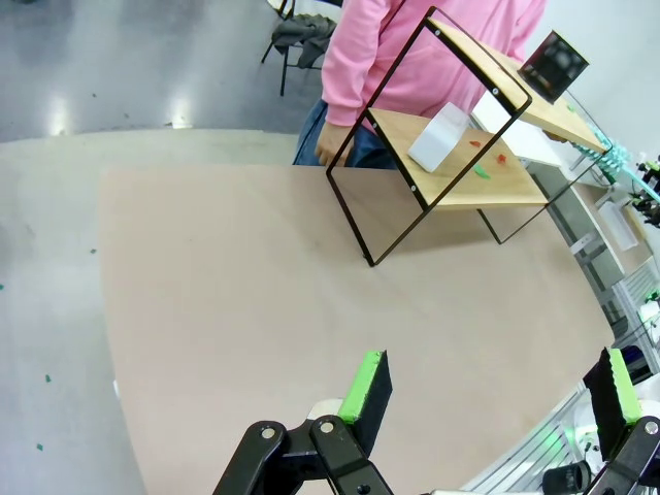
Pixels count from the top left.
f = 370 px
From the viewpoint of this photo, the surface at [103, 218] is 17.7 in away.
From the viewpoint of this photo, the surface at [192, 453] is 14.2 in away.
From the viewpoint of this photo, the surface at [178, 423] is 14.6 in away.
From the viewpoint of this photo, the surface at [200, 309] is 19.1 in away.
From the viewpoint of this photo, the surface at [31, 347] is 36.0 in away.
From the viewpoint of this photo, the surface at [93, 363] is 40.2 in away.
